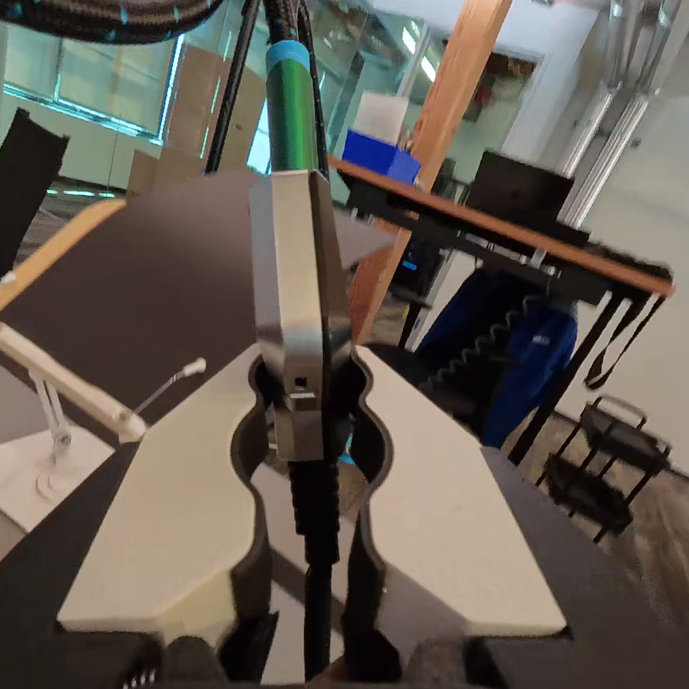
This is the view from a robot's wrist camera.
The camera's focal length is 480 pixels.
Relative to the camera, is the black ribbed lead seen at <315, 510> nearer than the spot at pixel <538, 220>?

Yes

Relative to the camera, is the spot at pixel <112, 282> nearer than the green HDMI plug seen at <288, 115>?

No

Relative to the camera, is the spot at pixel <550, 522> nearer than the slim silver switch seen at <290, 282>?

Yes

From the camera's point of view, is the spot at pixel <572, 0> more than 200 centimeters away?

Yes

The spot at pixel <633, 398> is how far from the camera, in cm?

417.0 centimeters

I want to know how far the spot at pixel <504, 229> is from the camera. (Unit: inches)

62.0 inches

